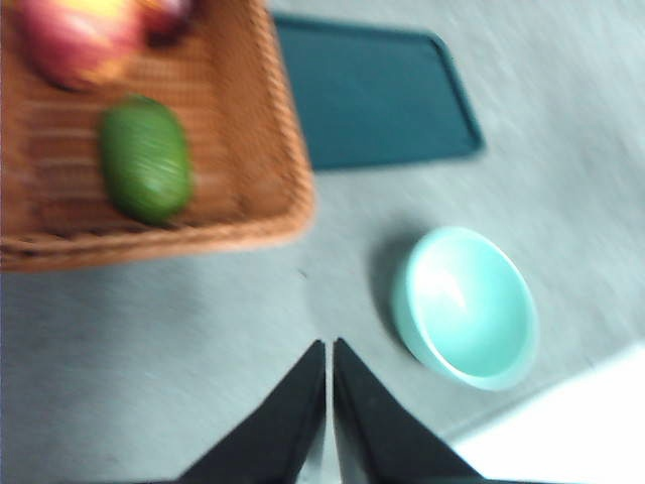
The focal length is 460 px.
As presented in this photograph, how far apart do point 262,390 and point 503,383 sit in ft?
0.575

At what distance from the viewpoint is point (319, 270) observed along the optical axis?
1.187 ft

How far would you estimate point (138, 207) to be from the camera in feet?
0.880

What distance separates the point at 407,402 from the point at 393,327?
0.059 m

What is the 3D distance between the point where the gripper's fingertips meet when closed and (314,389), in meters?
0.029

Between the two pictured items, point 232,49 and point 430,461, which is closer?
point 430,461

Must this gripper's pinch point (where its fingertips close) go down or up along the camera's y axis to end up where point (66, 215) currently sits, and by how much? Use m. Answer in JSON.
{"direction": "up", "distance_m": 0.047}

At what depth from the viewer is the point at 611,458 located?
0.436m

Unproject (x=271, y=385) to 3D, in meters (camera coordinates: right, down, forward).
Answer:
(-0.040, 0.098, 0.315)

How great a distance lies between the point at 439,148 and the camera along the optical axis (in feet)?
1.559

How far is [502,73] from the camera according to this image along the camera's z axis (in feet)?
1.892

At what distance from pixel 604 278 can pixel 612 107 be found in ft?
0.993

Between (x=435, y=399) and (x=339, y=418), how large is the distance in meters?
0.288

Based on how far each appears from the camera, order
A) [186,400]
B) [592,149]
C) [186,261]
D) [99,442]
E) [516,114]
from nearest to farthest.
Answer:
[99,442] < [186,400] < [186,261] < [516,114] < [592,149]

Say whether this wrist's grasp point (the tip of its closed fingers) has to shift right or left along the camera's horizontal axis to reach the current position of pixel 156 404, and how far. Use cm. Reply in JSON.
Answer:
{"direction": "left", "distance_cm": 10.6}

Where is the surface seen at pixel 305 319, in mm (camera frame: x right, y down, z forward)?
(-18, 57, 342)

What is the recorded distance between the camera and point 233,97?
0.353m

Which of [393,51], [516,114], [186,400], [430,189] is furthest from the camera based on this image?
[516,114]

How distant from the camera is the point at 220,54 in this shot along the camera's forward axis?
0.366 metres

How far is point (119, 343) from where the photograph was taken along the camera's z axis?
282mm

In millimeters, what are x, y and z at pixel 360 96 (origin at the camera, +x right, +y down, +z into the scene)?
(30, -143, 448)

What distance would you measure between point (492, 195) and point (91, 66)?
0.383 meters

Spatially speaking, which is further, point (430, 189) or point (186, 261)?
point (430, 189)

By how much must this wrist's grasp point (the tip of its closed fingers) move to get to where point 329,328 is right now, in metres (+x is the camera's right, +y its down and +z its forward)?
(-0.002, 0.036, 0.225)

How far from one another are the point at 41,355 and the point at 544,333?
1.377 feet

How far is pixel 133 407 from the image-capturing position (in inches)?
10.77

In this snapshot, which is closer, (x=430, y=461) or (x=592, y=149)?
(x=430, y=461)
